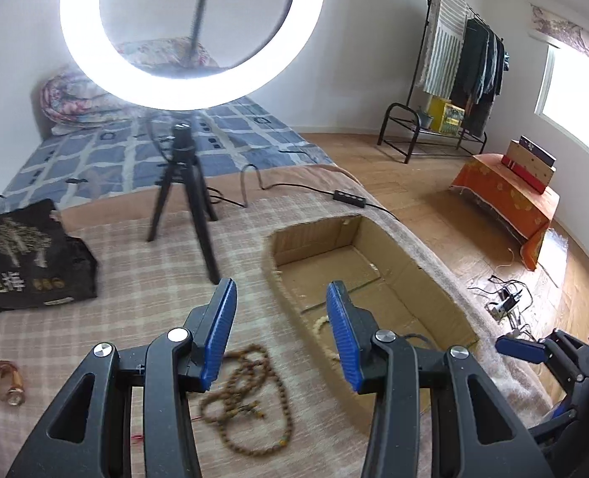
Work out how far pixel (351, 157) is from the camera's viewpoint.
62.2 inches

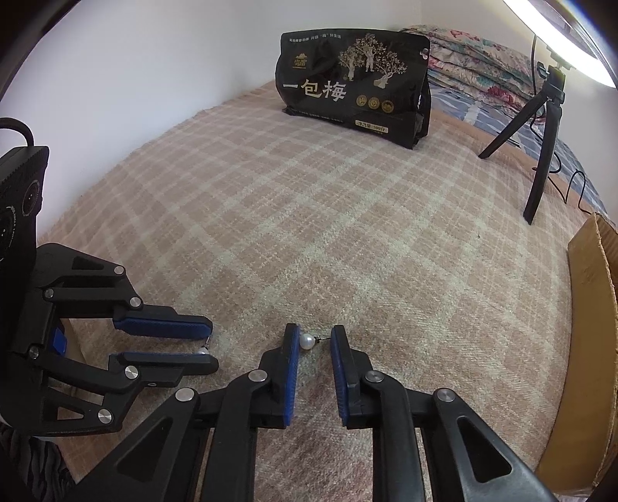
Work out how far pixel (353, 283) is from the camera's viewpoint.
5.7 inches

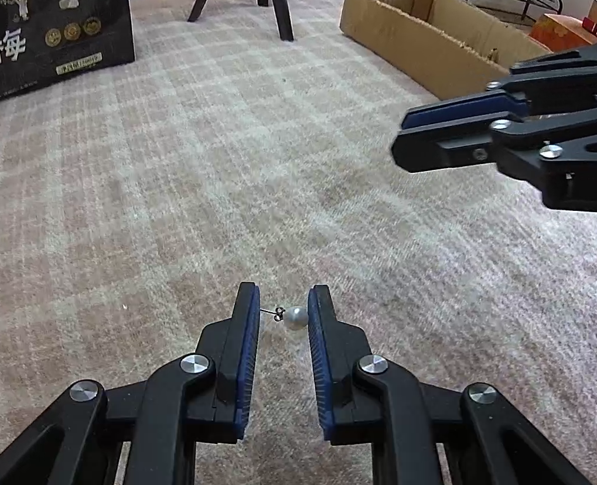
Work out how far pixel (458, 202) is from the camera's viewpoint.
8.5 inches

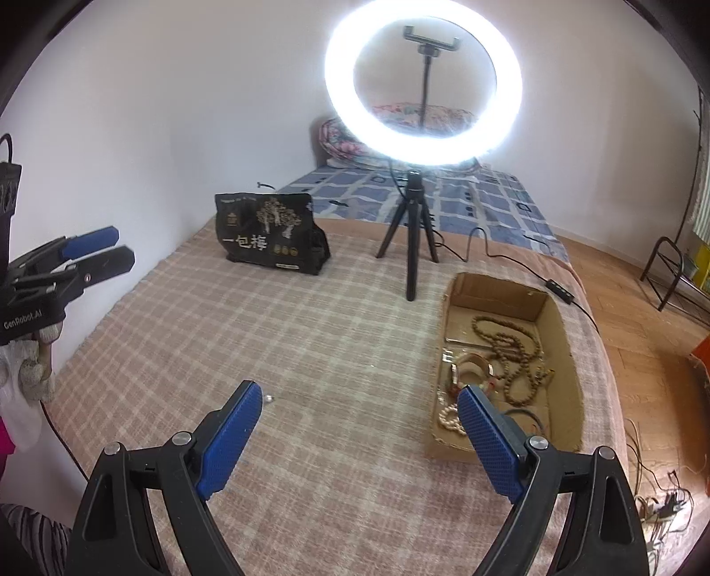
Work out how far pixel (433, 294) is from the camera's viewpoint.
17.5 inches

